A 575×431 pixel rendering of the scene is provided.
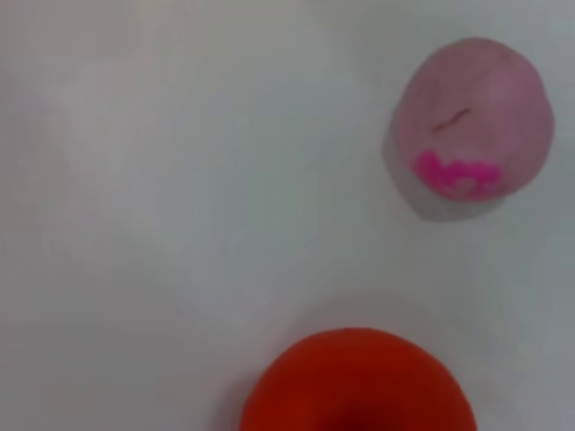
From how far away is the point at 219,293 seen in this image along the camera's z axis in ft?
0.711

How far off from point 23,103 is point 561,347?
0.250 m

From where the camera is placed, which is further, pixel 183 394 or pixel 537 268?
pixel 537 268

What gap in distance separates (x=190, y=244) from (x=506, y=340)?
0.470ft

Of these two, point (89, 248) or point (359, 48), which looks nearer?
point (89, 248)

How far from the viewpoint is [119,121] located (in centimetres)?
21.9

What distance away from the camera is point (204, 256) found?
0.218 metres

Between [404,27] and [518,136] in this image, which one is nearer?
[518,136]

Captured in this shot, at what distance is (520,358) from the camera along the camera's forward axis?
241 mm

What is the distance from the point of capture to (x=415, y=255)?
23.8 cm

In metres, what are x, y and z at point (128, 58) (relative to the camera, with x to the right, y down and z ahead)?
(-0.068, -0.065, 0.224)

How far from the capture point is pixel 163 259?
21.4 centimetres

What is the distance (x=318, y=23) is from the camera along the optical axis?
0.806ft

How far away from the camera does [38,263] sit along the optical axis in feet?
0.670

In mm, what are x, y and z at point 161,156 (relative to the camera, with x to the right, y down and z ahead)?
(-53, -24, 220)

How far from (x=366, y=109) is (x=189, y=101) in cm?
7.8

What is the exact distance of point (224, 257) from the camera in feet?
0.720

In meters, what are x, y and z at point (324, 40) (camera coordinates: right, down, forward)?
(0.014, -0.079, 0.245)

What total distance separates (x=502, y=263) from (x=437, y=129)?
3.17 inches

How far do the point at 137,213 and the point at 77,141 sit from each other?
3.6cm

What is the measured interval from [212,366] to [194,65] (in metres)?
0.124
